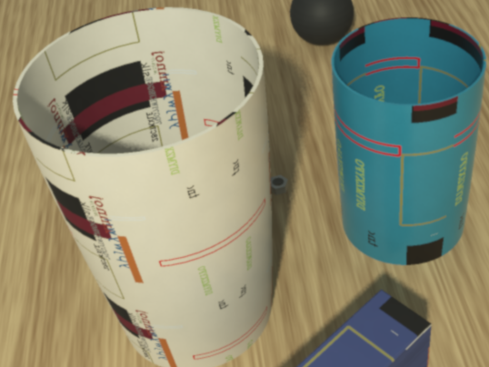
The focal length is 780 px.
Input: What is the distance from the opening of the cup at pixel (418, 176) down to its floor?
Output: 97 millimetres
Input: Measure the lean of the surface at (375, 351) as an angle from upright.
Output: 90 degrees
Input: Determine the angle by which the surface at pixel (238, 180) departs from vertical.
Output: 3 degrees
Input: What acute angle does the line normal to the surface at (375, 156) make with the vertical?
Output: 89 degrees
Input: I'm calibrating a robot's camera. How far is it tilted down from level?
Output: 43 degrees
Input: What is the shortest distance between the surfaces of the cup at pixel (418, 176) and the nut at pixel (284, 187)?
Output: 34 millimetres
